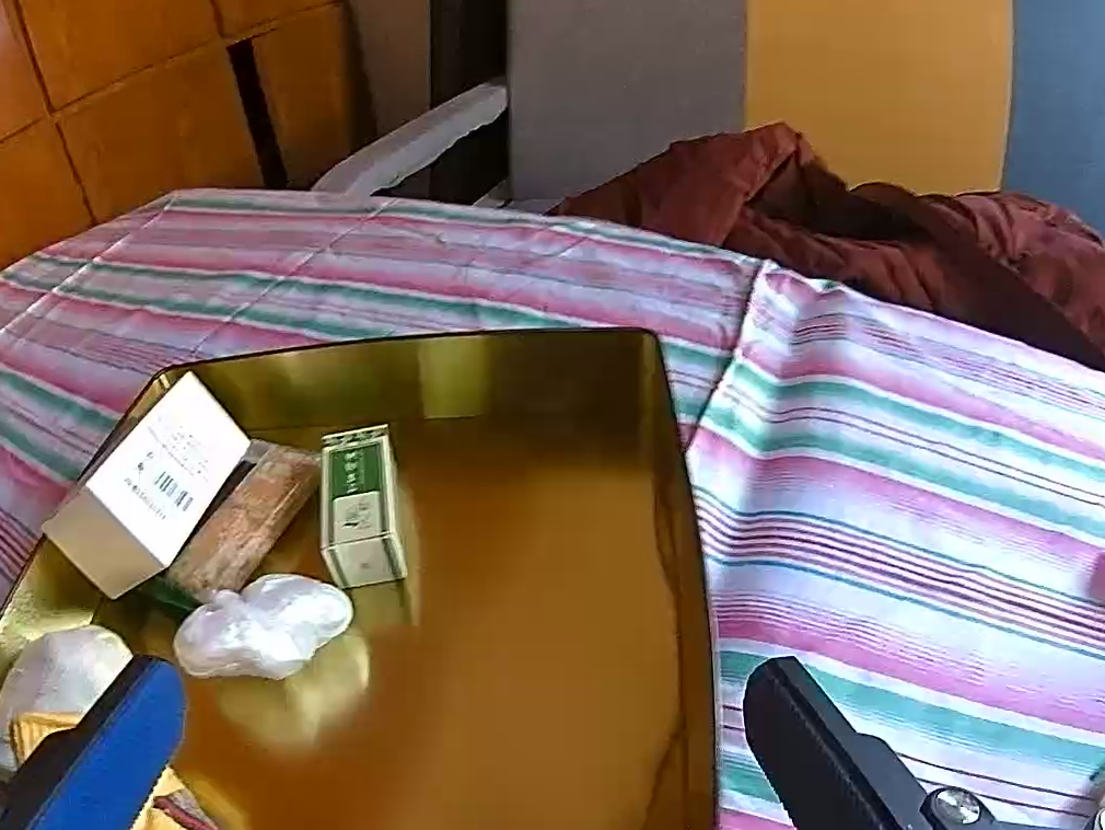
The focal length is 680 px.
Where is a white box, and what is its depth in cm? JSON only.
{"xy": [155, 484], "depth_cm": 27.4}
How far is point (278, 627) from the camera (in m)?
0.23
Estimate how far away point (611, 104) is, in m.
0.88
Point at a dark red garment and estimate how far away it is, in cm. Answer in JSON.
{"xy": [938, 243], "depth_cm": 42.9}
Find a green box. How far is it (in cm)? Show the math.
Pixel: (363, 506)
Edge pixels: (321, 513), (398, 504)
Span in pixels = √((398 - 321)² + (513 - 504)²) = 78 px
Actual span ≈ 3.3 cm
Distance = focal length × actual span / span in pixels = 680 × 3.3 / 78 = 28.8 cm
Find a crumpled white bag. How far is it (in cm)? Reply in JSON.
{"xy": [262, 626], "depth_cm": 23.3}
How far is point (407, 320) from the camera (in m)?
0.44
